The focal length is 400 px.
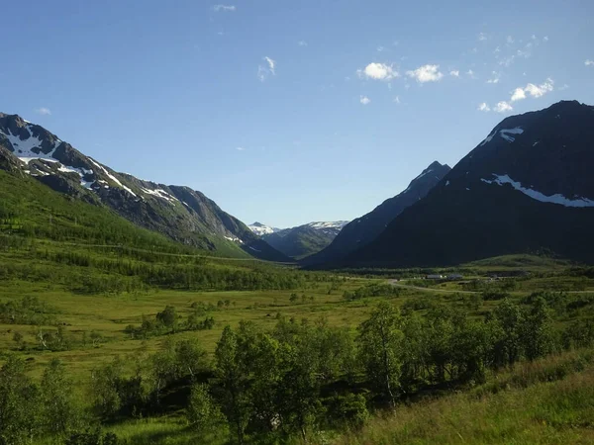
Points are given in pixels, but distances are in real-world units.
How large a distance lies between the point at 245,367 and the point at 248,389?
3106 millimetres

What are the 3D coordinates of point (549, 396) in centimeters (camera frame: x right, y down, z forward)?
(996, 684, 1577)

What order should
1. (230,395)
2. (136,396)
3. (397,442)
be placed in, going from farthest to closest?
(136,396), (230,395), (397,442)

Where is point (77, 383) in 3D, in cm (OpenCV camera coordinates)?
(-4071, 2987, 7431)

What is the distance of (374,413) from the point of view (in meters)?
47.3

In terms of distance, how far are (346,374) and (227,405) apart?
1066 inches

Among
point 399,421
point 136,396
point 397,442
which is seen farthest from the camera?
point 136,396

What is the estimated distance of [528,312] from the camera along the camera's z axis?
204 ft

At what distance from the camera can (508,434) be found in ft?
41.6

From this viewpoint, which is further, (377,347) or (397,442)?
(377,347)

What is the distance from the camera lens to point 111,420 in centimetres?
5653

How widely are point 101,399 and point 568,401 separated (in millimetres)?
65794

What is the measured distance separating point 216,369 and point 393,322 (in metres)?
20.8

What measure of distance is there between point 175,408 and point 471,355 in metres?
43.8

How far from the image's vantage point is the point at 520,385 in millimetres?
21891

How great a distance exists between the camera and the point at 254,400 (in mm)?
41781

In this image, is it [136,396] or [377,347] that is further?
[136,396]

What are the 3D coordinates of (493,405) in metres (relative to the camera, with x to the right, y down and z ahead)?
(8.16, 7.63, 16.62)

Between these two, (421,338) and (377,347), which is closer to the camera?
(377,347)

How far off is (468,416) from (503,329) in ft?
159

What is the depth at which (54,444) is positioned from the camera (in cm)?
4325

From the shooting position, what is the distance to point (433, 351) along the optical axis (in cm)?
6072

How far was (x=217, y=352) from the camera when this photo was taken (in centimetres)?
4109
